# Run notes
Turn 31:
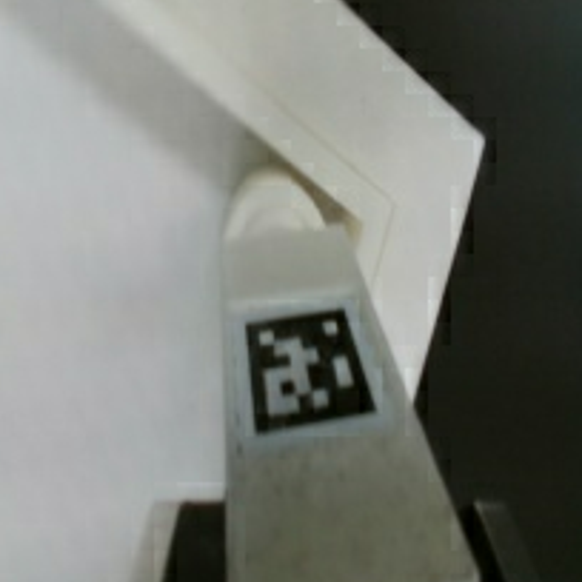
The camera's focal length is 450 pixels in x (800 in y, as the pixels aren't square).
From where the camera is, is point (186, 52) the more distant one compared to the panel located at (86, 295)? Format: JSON {"result": false}
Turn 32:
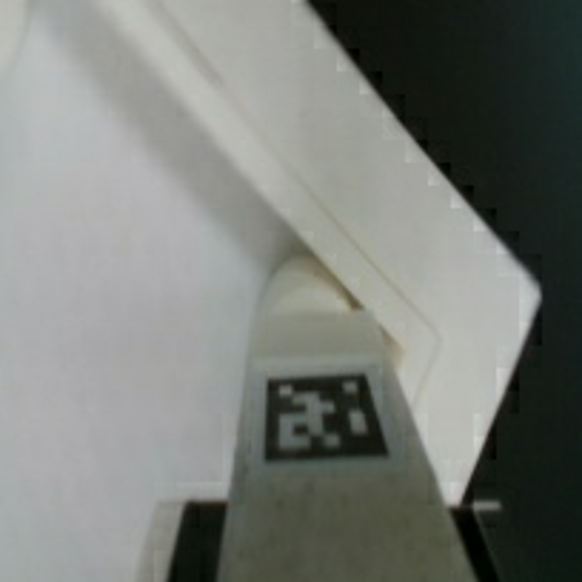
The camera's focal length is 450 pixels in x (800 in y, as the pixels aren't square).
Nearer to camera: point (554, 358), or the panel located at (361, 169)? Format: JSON {"result": "panel located at (361, 169)"}
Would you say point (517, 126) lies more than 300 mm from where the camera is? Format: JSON {"result": false}
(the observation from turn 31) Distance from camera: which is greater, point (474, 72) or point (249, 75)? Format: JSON {"result": "point (474, 72)"}
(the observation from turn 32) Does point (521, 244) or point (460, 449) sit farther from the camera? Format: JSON {"result": "point (521, 244)"}
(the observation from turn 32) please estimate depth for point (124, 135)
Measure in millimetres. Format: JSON {"result_mm": 138}
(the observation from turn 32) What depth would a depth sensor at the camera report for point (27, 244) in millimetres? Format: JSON {"result_mm": 141}
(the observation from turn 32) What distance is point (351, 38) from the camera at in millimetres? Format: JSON {"result_mm": 137}
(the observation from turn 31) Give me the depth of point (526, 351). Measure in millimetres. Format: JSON {"result_mm": 168}
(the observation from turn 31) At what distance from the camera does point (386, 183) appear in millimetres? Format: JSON {"result_mm": 125}
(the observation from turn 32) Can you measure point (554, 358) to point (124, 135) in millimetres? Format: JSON {"result_mm": 146}
